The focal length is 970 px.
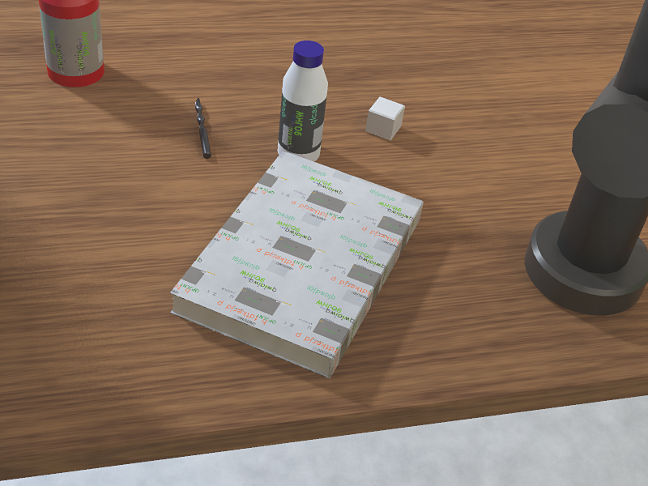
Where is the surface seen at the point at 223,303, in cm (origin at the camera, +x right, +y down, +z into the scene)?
(-8.8, 5.3, 84.8)

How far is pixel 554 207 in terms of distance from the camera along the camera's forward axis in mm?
1025

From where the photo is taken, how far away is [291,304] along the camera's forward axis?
2.804ft

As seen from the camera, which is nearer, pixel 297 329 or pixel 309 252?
pixel 297 329

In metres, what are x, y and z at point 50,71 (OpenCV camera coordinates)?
(-0.309, -0.194, 1.094)

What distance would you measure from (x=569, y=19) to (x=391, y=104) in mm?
380

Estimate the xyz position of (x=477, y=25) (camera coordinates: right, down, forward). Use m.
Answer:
(0.202, -0.287, 1.277)

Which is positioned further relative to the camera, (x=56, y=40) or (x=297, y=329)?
(x=56, y=40)

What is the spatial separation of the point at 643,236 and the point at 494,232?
15.9cm

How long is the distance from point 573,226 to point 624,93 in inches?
5.91

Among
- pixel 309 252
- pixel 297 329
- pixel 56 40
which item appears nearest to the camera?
pixel 297 329

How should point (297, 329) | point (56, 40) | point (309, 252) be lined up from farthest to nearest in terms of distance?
point (56, 40) > point (309, 252) > point (297, 329)

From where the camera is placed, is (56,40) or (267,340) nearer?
(267,340)

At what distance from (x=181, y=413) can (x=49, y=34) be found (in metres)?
0.49

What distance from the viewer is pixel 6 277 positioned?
2.892 feet

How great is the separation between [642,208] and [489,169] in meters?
0.23

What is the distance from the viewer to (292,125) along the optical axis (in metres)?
1.00

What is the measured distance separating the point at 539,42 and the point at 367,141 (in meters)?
0.33

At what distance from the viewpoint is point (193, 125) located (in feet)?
3.50

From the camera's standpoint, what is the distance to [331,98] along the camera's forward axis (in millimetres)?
1128

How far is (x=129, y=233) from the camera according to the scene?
93.7cm

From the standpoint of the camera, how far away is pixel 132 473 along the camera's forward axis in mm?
1733

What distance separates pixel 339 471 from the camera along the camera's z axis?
5.833ft
